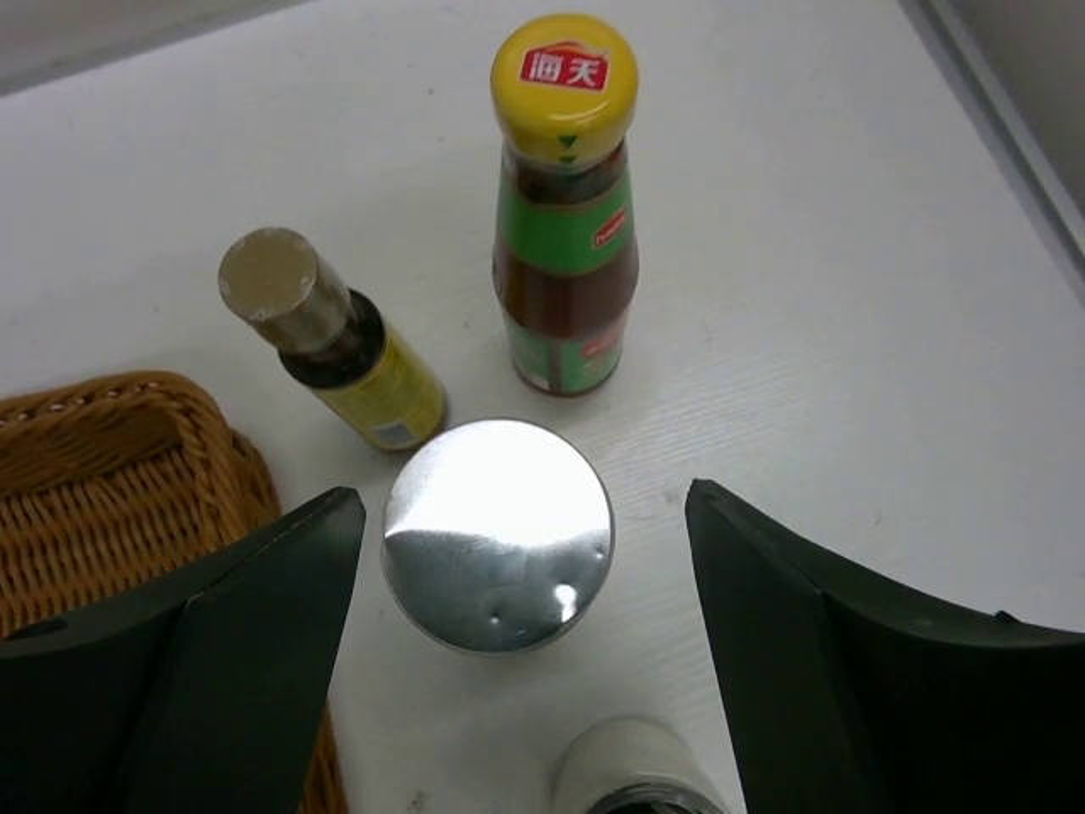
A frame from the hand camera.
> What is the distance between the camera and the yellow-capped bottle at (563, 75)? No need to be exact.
6 inches, roughly.
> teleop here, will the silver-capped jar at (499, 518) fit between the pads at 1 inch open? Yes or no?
No.
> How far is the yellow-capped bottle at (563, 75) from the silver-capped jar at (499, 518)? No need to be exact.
They're about 4 inches apart.
